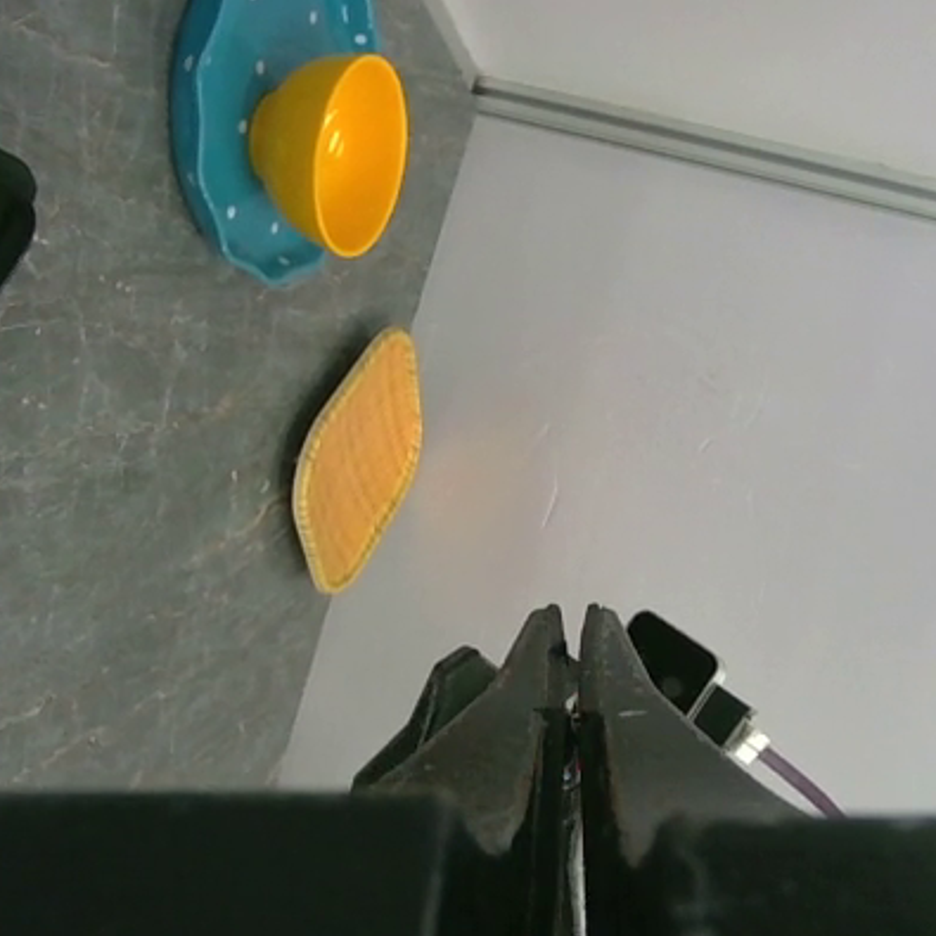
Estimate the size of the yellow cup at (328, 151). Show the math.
Real size ≈ 9.9 cm
Opposite edges: (328, 58), (328, 249)
Size in the image = 249 - 58 = 191 px
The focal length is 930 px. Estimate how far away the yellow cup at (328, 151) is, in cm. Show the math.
Depth = focal length · real size / size in the image = 930 · 9.9 / 191 = 48.2 cm
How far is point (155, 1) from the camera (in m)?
0.431
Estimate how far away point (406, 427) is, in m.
0.851
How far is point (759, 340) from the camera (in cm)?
86.1
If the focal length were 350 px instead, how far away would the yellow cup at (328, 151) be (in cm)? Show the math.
Depth = focal length · real size / size in the image = 350 · 9.9 / 191 = 18.1 cm
